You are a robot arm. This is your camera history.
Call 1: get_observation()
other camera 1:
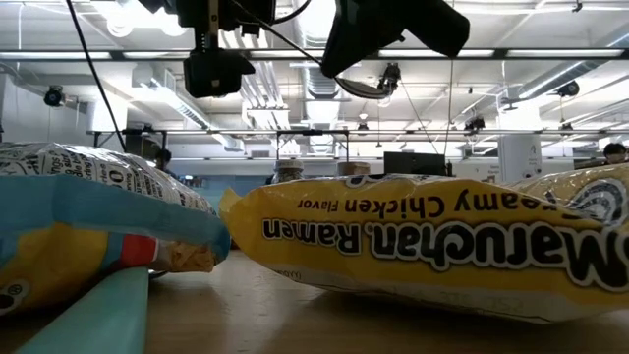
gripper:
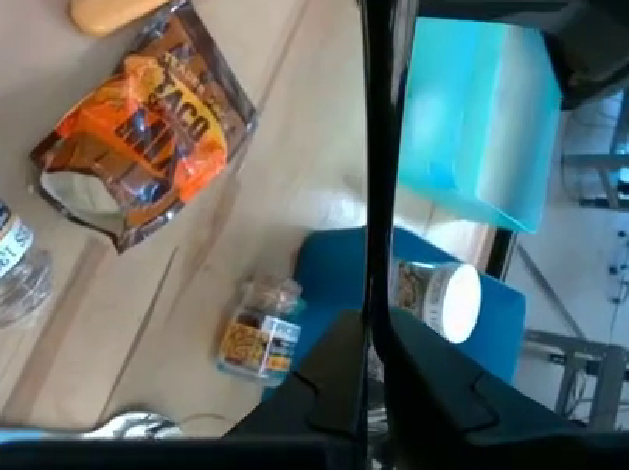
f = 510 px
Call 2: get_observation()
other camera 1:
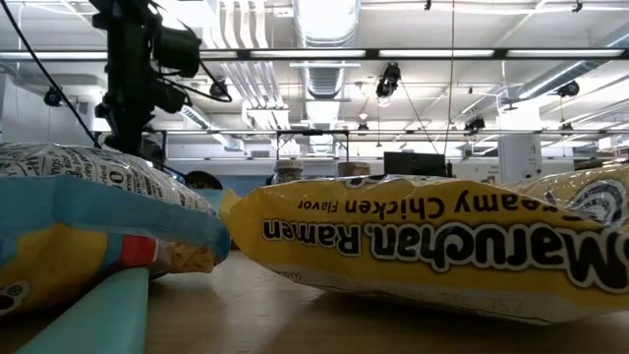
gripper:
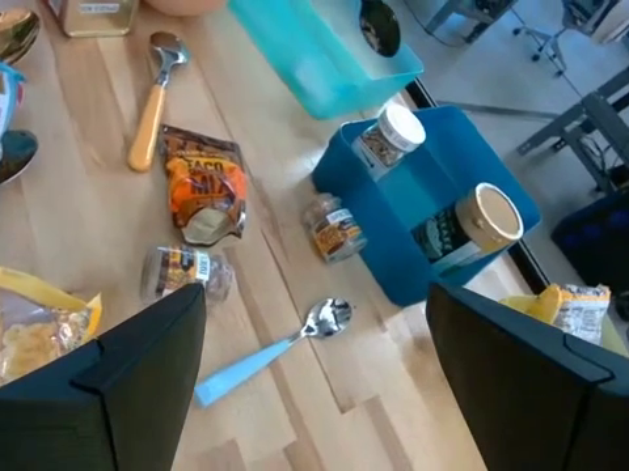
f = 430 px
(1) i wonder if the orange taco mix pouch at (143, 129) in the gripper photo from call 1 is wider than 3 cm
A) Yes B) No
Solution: A) Yes
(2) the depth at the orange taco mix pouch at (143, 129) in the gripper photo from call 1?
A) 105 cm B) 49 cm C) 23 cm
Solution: C) 23 cm
